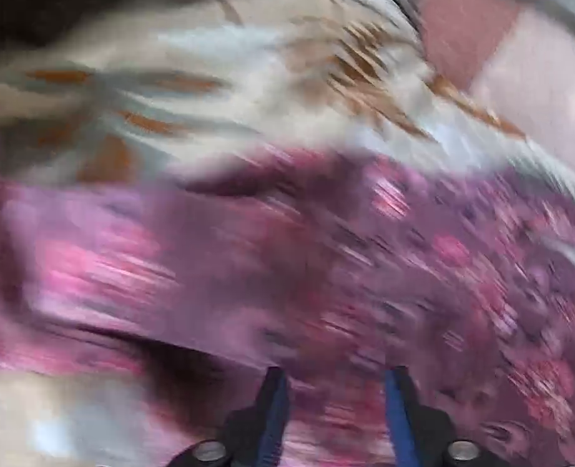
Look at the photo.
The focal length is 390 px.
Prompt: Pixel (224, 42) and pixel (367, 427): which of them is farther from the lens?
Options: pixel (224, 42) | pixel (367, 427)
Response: pixel (224, 42)

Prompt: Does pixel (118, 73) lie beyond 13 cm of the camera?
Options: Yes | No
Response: Yes

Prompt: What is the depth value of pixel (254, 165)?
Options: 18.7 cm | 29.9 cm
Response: 18.7 cm

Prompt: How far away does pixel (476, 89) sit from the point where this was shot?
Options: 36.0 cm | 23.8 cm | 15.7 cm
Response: 36.0 cm

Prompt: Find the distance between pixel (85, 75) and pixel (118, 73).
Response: 2.3 cm.

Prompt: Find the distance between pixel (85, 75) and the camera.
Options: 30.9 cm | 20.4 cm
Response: 20.4 cm

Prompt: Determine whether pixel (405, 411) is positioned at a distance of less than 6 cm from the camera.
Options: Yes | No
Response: No

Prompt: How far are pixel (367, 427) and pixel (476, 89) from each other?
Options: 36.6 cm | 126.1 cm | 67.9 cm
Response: 36.6 cm

